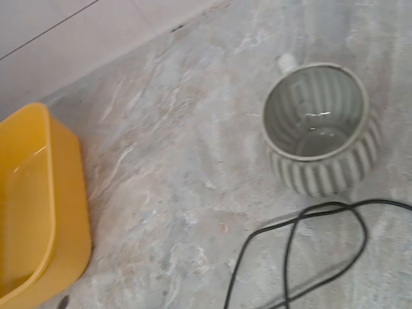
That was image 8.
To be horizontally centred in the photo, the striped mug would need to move left.
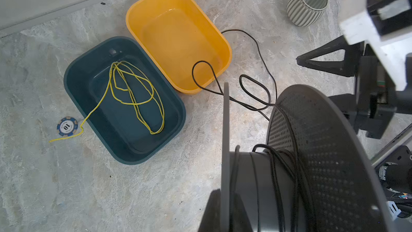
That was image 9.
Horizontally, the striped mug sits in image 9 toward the right.
